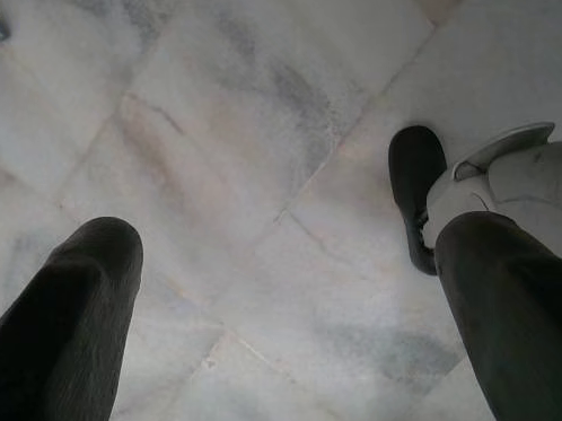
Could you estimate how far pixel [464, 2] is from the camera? 56.7cm.
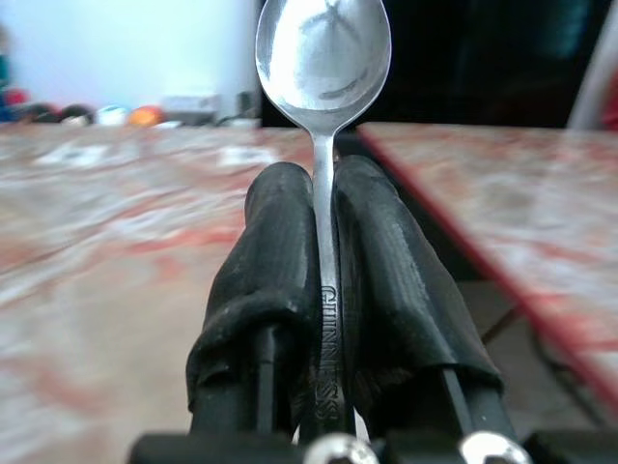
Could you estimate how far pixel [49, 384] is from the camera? 25.4cm.
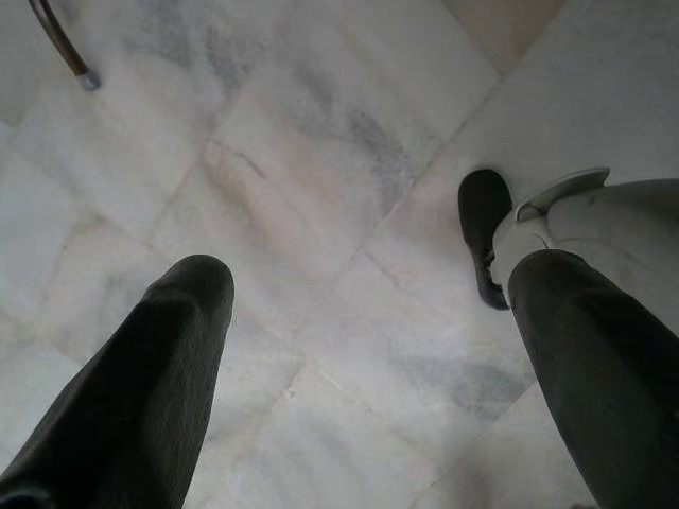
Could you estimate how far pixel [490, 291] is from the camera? 56.6cm.
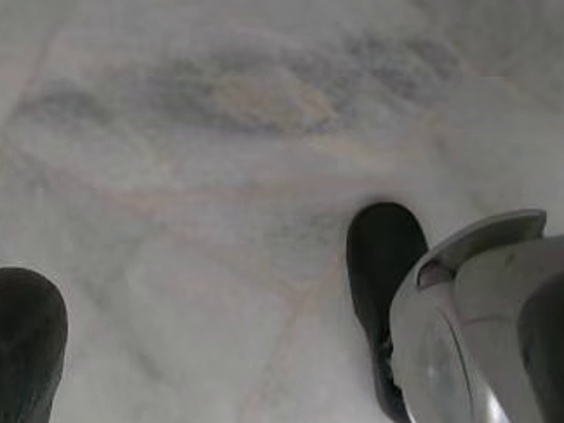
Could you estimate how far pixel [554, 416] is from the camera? 9.7cm.
